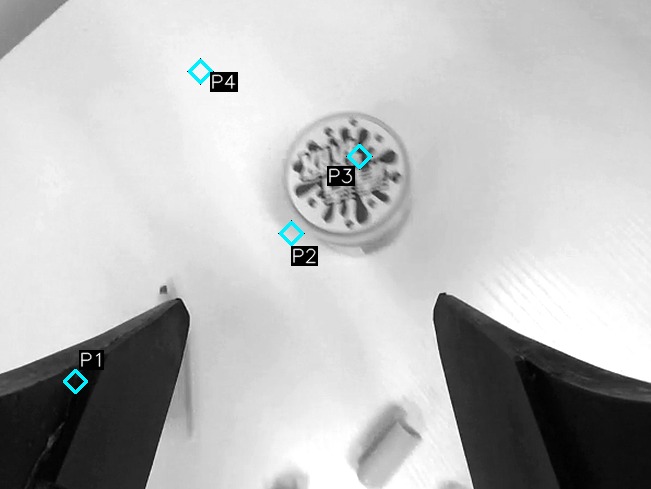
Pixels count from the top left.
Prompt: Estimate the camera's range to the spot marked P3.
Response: 210 mm

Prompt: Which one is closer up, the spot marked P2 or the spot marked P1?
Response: the spot marked P1

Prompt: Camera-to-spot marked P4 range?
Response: 310 mm

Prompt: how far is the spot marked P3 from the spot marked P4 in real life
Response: 167 mm

